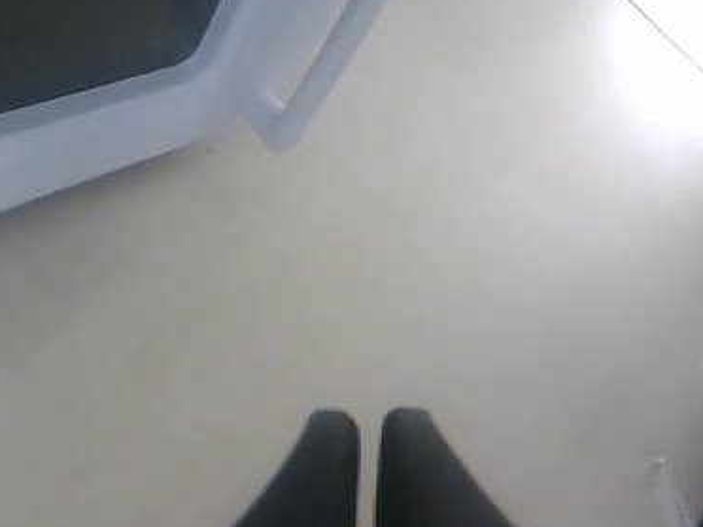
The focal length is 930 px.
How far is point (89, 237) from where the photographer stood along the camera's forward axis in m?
0.45

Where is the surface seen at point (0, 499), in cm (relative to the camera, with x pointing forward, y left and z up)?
(36.8, 13.6, -9.2)

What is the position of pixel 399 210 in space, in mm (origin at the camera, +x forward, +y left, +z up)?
(549, -29, 31)

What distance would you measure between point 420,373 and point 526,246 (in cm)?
13.6

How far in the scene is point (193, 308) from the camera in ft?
1.48

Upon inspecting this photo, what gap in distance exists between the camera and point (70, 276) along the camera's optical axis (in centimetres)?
43.4

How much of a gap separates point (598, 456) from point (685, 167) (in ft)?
0.97

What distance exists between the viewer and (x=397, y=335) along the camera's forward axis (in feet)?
1.62

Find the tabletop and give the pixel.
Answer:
(367, 420)

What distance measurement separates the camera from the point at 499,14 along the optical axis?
2.355 feet

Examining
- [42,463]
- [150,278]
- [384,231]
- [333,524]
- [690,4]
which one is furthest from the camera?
[690,4]

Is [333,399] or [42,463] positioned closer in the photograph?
[42,463]

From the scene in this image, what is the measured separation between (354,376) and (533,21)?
0.39 metres

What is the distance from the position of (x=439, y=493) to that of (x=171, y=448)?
1.087 feet

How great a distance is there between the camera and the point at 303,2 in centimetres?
42.6

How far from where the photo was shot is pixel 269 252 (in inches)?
19.30

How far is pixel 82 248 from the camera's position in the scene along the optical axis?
0.45 meters

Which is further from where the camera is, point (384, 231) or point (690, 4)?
point (690, 4)
